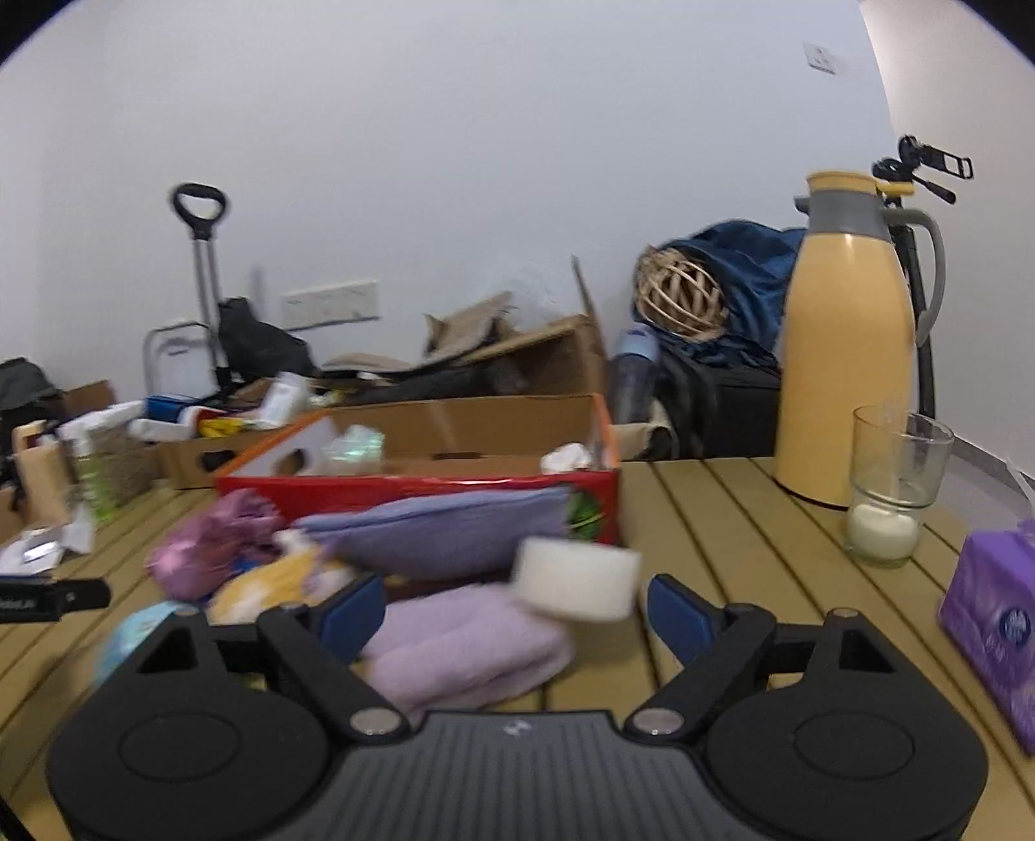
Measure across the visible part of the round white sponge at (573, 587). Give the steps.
Real size ~ 3.6 cm
Edges: (569, 620), (581, 542)
Apparent size = sqrt((581 - 569)**2 + (620 - 542)**2) = 79 px
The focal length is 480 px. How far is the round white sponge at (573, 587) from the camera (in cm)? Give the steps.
Distance = focal length * real size / apparent size = 480 * 3.6 / 79 = 21.9 cm
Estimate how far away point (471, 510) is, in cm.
22.2
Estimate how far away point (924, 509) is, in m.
0.26
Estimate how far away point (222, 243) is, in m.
0.97
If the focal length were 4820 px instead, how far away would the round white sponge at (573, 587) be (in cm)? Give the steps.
Distance = focal length * real size / apparent size = 4820 * 3.6 / 79 = 219.6 cm
